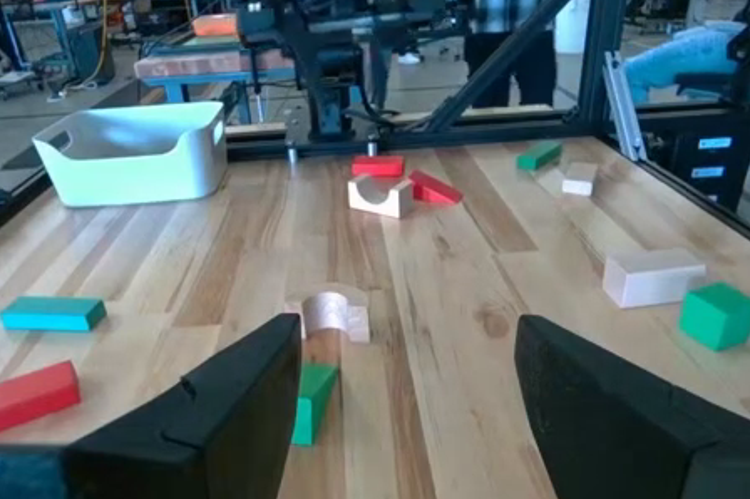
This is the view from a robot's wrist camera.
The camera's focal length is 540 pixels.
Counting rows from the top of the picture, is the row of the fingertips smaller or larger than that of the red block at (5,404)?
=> Smaller
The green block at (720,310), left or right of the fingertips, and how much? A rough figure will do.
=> Right: 8 inches
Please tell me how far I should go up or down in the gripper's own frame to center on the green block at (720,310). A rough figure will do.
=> Down: 4 inches
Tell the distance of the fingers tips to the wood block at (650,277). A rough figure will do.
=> 13 inches
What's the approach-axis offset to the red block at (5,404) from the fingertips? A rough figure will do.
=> 7 inches
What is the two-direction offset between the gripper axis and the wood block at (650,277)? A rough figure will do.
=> Right: 8 inches and down: 4 inches
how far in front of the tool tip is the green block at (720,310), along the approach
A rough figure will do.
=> 8 inches
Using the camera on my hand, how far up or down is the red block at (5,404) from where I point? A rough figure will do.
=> Down: 6 inches
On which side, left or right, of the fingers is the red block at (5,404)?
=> Left
